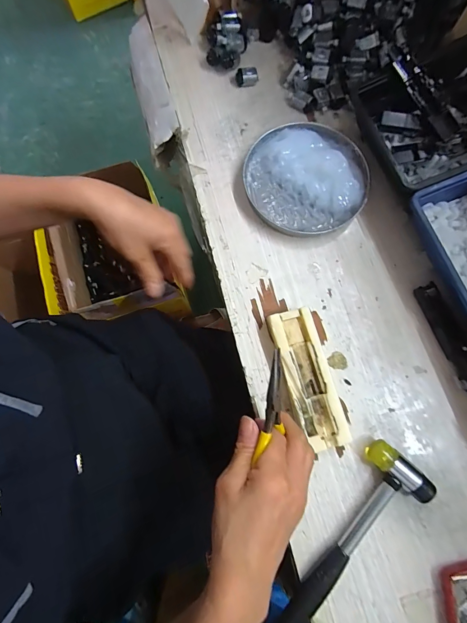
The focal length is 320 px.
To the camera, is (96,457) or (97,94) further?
(97,94)

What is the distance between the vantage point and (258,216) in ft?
1.253

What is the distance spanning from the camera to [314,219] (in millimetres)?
382

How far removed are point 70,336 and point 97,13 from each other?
1.581 m

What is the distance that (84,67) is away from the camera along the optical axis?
132.8cm

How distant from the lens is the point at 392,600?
11.99 inches

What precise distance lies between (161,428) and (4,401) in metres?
0.222

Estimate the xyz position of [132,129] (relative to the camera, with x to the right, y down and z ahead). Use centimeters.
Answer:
(-41.5, -74.3, 127.8)

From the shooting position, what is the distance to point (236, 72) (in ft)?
1.369

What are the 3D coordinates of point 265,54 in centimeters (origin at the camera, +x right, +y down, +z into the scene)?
(4.3, -35.5, 43.3)

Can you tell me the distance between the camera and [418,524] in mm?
317

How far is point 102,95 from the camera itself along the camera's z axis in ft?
4.076

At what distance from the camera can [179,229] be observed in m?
0.317

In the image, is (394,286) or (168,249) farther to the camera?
(394,286)

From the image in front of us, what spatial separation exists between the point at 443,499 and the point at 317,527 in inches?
5.10

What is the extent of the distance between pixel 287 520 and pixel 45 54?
1.836 metres

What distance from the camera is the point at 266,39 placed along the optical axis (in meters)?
0.437

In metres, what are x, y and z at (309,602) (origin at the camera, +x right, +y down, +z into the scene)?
(0.067, 0.260, 0.294)

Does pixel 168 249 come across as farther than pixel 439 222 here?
No

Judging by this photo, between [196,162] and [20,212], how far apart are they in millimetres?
210

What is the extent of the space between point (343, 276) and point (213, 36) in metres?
0.357

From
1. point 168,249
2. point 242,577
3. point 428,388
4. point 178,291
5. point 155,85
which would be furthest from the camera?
point 178,291

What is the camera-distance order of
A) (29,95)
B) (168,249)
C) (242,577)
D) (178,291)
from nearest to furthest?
(242,577), (168,249), (178,291), (29,95)
